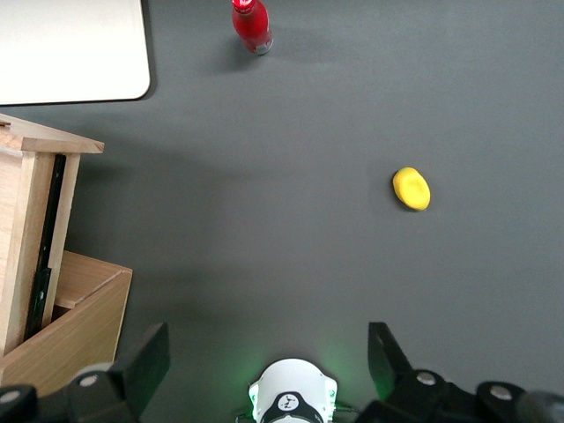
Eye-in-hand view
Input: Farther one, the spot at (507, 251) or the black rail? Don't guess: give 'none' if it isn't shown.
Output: the spot at (507, 251)
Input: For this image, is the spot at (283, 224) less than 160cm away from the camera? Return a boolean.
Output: true
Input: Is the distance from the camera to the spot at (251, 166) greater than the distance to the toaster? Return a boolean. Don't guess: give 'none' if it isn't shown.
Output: none
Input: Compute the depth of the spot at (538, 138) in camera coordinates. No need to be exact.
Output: 63cm
